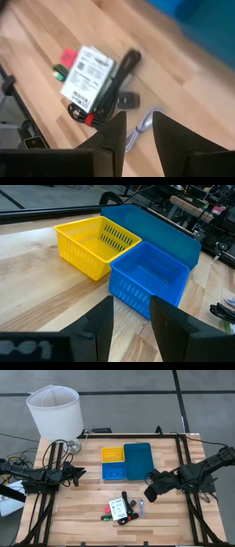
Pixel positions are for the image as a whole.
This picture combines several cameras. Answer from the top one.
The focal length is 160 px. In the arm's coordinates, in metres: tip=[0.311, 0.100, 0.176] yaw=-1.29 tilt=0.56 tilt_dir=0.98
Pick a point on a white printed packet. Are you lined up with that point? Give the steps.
White printed packet: pixel (87, 79)
Going straight down, the gripper lands at: (170, 105)
Gap right in the picture ≈ -0.157 m
Gap up in the picture ≈ 0.051 m
Picture right, in the arm's axes = (cos(yaw), sin(yaw)) = (cos(-1.29), sin(-1.29)) = (0.277, -0.961)
Picture up, in the arm's axes = (-sin(yaw), cos(yaw)) = (0.961, 0.277)
Move = gap right × picture right + gap up × picture up = -0.157 × (0.277, -0.961) + 0.051 × (0.961, 0.277) = (0.006, 0.165) m
Goal = tip + move = (0.311, 0.100) + (0.006, 0.165) = (0.317, 0.265) m
Distance to move = √(0.006² + 0.165²) = 0.165 m
Lined up (within 0.02 m)? 0.165 ≥ 0.02, so no
